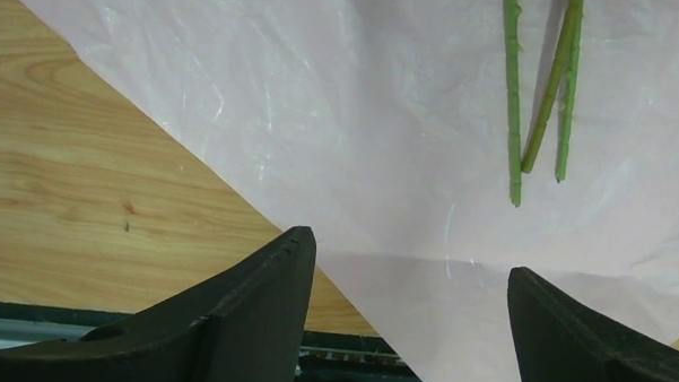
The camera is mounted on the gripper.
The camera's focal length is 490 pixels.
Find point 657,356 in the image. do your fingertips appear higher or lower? higher
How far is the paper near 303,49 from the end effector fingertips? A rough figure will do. 14 cm
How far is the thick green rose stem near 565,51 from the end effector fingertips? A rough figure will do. 15 cm
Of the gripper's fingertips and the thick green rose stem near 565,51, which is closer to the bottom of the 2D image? the gripper's fingertips
